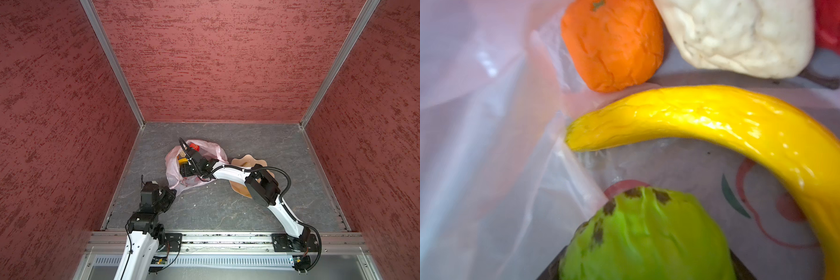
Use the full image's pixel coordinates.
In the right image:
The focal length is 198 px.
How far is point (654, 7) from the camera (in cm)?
11.3
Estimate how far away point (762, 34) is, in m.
0.086
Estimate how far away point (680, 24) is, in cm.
9.6
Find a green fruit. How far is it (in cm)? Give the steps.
Location: (647, 239)
Edges: (564, 256), (730, 256)
Span in pixels = 730 - 564 = 166 px
Physical span ≈ 6.4 cm
Depth = focal length × physical span / span in pixels = 198 × 6.4 / 166 = 7.6 cm
